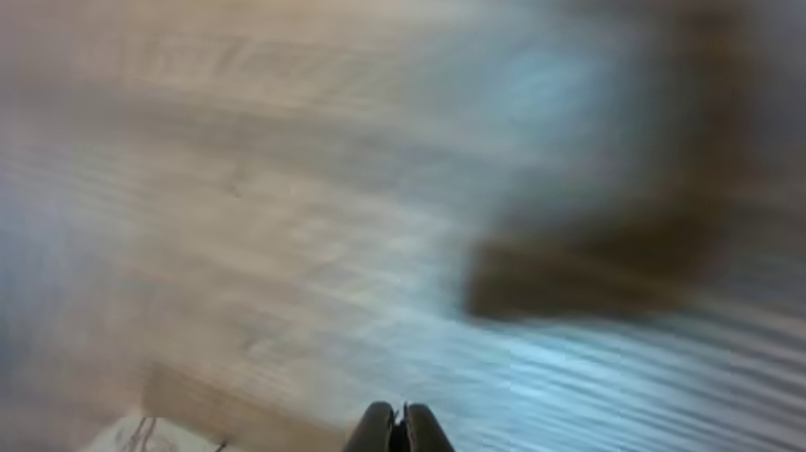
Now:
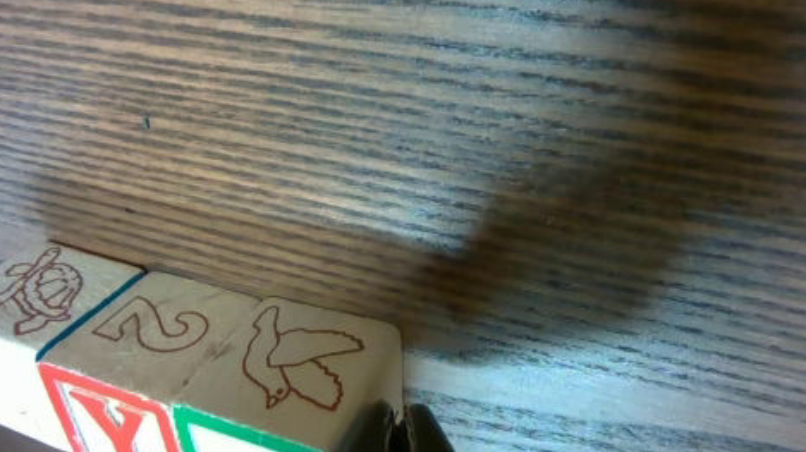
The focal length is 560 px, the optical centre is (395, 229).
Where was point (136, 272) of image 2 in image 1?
[217, 446]
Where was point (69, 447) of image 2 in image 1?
out of view
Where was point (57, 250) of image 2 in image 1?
[153, 419]
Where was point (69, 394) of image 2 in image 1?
out of view
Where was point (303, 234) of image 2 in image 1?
hidden
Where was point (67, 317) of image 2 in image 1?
out of view
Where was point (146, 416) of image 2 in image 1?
out of view
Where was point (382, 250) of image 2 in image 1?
out of view
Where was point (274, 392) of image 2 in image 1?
out of view
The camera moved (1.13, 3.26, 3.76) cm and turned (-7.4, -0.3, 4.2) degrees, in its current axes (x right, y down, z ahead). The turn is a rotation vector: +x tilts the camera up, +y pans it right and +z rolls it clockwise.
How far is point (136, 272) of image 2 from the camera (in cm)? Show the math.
In image 1: (217, 446)
Lens distortion: small
With the camera's turn undone = (217, 446) rotated by (7.4, 0.3, -4.2) degrees = (241, 378)
Shift in y = 378 - 272 = 106 px
Pixels from centre = 378 - 229 = 149 px
Depth = (focal length · move down - pixels from centre · move ahead) / shift = (560 · 3.26 - 149 · 3.76) / 106 = (1825.6 - 560.24) / 106 = 1265.36 / 106 = 11.9 cm
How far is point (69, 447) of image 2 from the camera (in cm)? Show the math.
In image 1: out of view, so can't triangulate
Depth by eye ≈ 11.0 cm
